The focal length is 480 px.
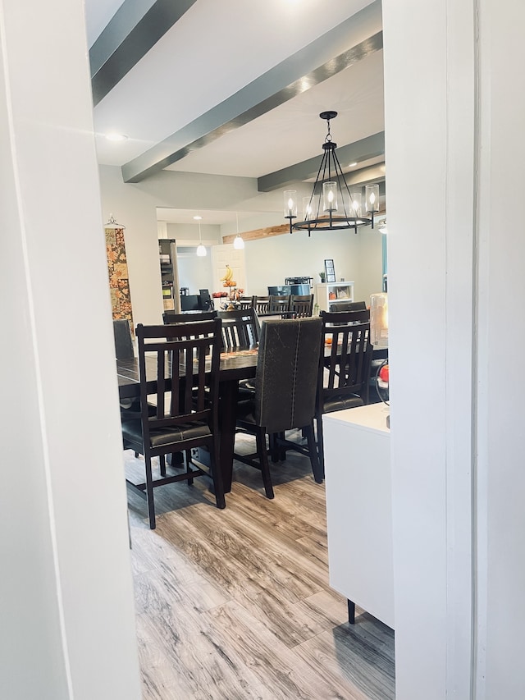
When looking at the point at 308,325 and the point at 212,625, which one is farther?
the point at 308,325

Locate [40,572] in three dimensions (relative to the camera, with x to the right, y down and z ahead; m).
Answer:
(-0.25, 0.25, 0.55)

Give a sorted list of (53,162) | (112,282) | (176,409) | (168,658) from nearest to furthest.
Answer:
(53,162)
(168,658)
(176,409)
(112,282)

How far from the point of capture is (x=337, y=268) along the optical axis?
1027 cm

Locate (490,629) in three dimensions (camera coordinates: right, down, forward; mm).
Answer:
(493, 602, 1036)

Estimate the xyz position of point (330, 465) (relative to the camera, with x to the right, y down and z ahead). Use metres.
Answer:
(0.24, 0.41, 1.71)

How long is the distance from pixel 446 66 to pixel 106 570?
112 cm

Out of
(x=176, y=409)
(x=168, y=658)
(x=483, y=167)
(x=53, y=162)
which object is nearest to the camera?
(x=53, y=162)

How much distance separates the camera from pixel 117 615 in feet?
1.95

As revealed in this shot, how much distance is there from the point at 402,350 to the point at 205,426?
1786 mm

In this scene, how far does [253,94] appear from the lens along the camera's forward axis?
327cm

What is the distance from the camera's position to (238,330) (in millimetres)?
4160

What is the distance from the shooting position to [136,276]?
540cm

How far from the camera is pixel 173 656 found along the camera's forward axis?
1.67m

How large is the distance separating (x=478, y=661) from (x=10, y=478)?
1094 mm

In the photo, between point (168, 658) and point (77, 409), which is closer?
point (77, 409)

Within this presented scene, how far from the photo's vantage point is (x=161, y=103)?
353 centimetres

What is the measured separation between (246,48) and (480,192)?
2323mm

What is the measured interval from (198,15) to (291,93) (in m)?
0.89

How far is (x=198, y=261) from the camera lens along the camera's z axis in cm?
1098

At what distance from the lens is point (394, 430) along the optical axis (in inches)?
49.3

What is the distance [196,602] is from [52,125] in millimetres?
1920

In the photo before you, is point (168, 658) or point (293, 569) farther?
point (293, 569)
